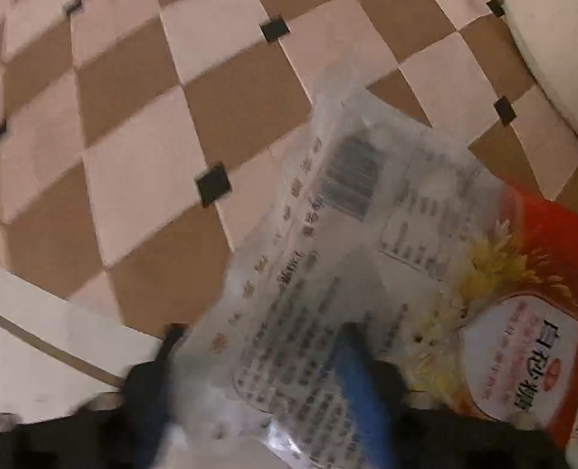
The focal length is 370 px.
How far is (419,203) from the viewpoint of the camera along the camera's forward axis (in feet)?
0.437

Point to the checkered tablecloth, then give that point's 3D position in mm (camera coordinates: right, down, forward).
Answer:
(139, 100), at (-66, -61, 144)

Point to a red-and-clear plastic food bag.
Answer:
(377,260)

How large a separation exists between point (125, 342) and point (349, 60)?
0.518 ft

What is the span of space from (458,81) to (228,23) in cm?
12.0

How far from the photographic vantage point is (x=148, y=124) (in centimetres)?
14.2

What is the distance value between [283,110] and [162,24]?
8.2 centimetres

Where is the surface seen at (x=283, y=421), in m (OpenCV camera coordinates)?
(-0.001, 0.065, 0.115)

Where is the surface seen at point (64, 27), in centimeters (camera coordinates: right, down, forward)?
(-12.4, -11.8, 15.0)

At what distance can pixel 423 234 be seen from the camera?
0.131 meters

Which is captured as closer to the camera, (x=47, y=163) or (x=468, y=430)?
(x=468, y=430)

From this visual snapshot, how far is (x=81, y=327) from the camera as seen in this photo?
0.407 ft

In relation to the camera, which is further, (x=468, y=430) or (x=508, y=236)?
(x=508, y=236)

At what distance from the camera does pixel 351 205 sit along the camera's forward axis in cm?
13.0

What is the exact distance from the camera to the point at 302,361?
0.119 m

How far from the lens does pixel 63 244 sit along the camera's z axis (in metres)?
0.130

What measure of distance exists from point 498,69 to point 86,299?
0.235m

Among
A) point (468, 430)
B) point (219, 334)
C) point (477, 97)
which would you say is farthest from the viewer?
point (477, 97)

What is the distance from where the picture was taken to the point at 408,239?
0.427ft
